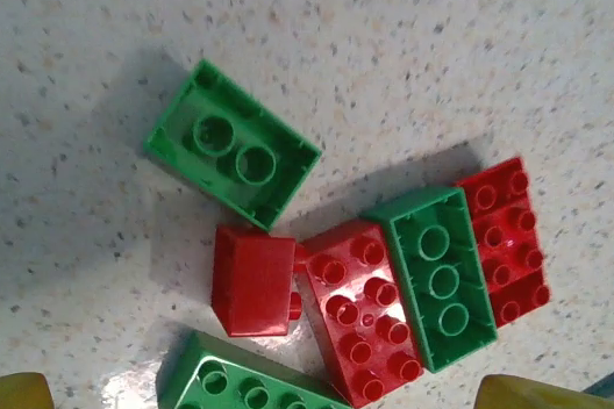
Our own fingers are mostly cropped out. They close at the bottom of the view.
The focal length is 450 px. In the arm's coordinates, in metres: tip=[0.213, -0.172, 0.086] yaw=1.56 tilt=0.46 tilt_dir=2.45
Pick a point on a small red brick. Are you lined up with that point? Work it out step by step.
Small red brick: at (255, 281)
Spot straight below the gripper: (208, 315)
Gap right in the picture ≈ 0.012 m
Gap up in the picture ≈ 0.014 m
Picture right, in the arm's axes = (cos(yaw), sin(yaw)) = (cos(1.56), sin(1.56)) = (0.011, 1.000)
Picture up, in the arm's axes = (-sin(yaw), cos(yaw)) = (-1.000, 0.011)
Move = gap right × picture right + gap up × picture up = 0.012 × (0.011, 1.000) + 0.014 × (-1.000, 0.011) = (-0.014, 0.012) m
Target = tip + move = (0.213, -0.172) + (-0.014, 0.012) = (0.199, -0.160) m
Distance to move = √((-0.014)² + 0.012²) = 0.018 m
Lined up (within 0.02 m)? 0.018 < 0.02, so yes
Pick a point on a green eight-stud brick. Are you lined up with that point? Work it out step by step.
Green eight-stud brick: at (255, 406)
Spot straight below the gripper: (208, 315)
Gap right in the picture ≈ 0.015 m
Gap up in the picture ≈ -0.032 m
Picture right, in the arm's axes = (cos(yaw), sin(yaw)) = (cos(1.56), sin(1.56)) = (0.011, 1.000)
Picture up, in the arm's axes = (-sin(yaw), cos(yaw)) = (-1.000, 0.011)
Move = gap right × picture right + gap up × picture up = 0.015 × (0.011, 1.000) + (-0.032) × (-1.000, 0.011) = (0.032, 0.015) m
Target = tip + move = (0.213, -0.172) + (0.032, 0.015) = (0.245, -0.157) m
Distance to move = √(0.032² + 0.015²) = 0.035 m
Lined up (within 0.02 m)? 0.035 ≥ 0.02, so no
